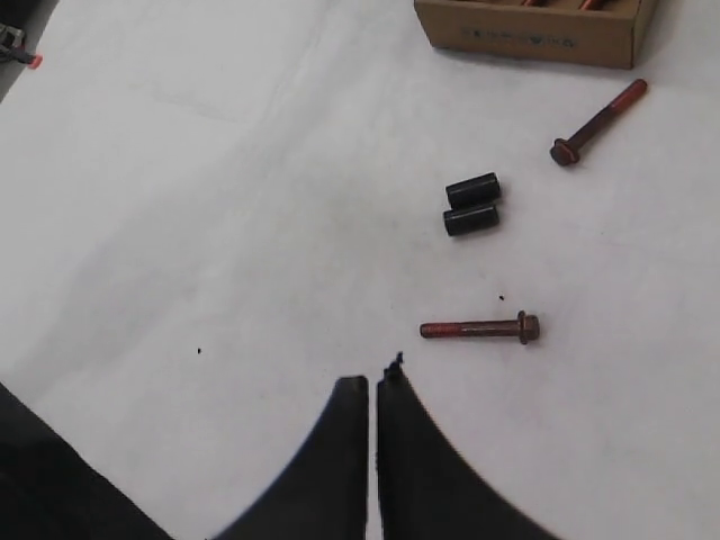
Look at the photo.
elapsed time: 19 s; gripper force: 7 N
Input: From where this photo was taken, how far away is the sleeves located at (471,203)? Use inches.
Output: Approx. 14.7 inches.
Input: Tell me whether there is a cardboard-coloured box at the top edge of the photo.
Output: Yes, there is.
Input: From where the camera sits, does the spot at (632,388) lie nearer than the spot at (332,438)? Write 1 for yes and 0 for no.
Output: 0
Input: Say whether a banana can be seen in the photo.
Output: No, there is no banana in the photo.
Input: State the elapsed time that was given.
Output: The elapsed time is 19 s.
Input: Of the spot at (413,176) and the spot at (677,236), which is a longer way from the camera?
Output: The spot at (413,176).
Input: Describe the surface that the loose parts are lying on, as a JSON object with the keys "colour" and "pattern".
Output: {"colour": "white", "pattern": "plain"}
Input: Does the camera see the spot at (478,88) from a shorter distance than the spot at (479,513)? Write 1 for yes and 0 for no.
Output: 0
